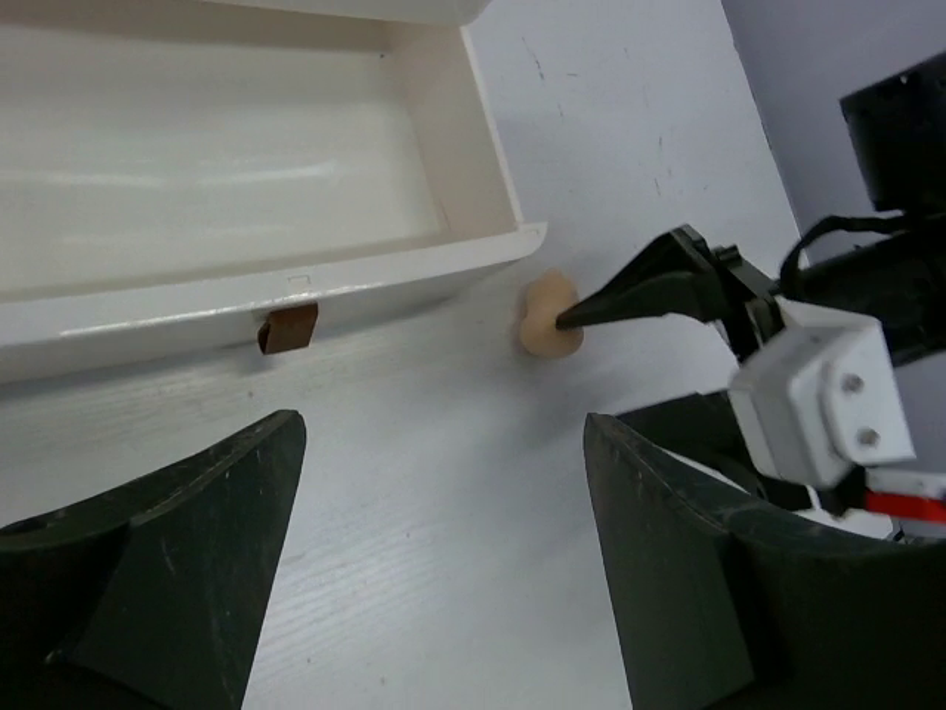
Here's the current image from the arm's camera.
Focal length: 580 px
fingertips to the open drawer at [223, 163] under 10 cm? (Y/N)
N.

